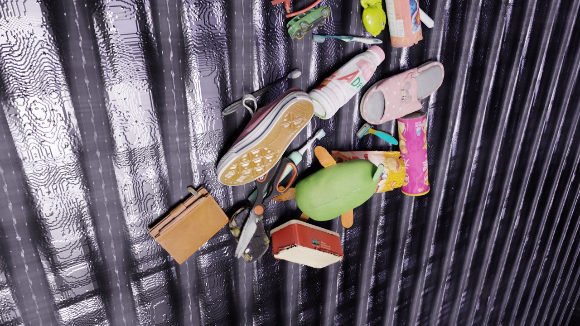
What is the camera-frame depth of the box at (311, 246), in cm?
95.2
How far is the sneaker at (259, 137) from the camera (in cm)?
78.7
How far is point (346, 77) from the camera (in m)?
0.841
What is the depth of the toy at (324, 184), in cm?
92.4
